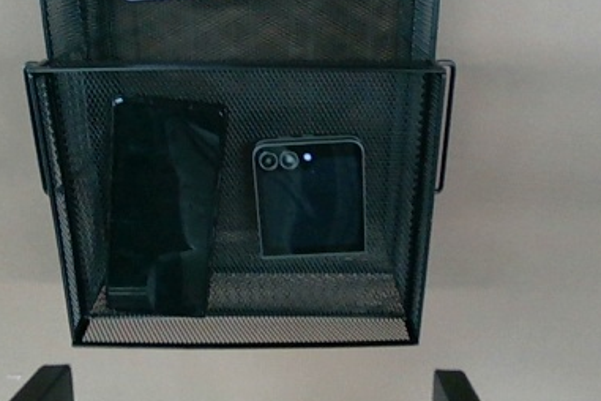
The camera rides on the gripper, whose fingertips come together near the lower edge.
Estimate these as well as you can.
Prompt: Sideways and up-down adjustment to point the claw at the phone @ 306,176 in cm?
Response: right by 1.9 centimeters and up by 1.6 centimeters

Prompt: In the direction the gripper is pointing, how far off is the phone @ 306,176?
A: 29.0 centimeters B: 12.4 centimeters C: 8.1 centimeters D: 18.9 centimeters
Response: A

